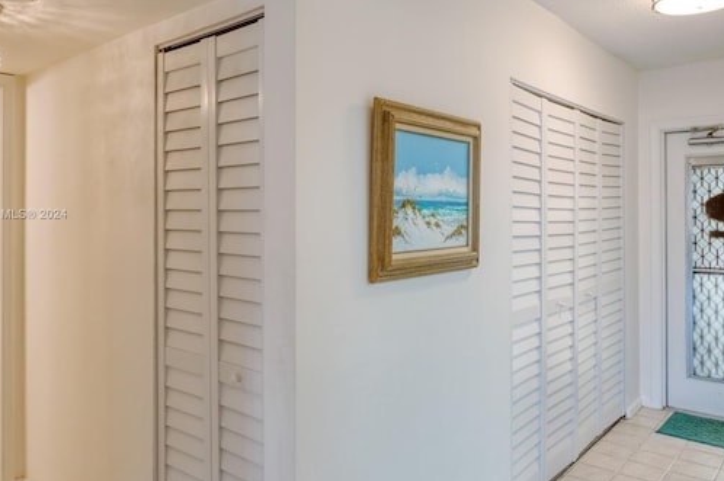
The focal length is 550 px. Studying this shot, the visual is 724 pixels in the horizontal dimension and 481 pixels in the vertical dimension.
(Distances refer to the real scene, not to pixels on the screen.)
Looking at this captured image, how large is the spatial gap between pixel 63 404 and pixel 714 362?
3.96 m

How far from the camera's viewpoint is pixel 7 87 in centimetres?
259

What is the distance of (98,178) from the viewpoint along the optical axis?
85.8 inches

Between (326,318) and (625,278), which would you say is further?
(625,278)

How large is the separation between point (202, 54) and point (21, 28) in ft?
2.46

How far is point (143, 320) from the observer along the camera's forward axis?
2.00 m

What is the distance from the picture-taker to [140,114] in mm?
1982

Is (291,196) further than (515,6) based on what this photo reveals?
No

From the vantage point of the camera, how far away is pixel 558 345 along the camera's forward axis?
2.87m

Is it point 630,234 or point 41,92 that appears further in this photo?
point 630,234

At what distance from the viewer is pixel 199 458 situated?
1839 mm

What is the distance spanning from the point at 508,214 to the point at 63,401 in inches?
83.3

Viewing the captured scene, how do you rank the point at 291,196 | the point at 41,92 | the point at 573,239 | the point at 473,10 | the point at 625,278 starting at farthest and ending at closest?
the point at 625,278 → the point at 573,239 → the point at 41,92 → the point at 473,10 → the point at 291,196

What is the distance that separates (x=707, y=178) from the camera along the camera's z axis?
12.4ft

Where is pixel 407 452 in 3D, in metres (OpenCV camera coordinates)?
(0.15, 0.70, 1.85)

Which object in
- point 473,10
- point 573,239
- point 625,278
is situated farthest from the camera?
point 625,278

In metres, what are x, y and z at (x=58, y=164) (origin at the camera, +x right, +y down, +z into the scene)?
(-1.36, -0.34, 2.41)

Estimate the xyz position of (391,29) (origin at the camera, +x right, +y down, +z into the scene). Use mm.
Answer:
(95, -672, 1723)

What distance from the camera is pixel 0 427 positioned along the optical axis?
8.72ft

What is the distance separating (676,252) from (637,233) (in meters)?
0.29

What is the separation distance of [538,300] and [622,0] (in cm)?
148

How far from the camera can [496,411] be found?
2.31m

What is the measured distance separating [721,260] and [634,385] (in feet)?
3.37
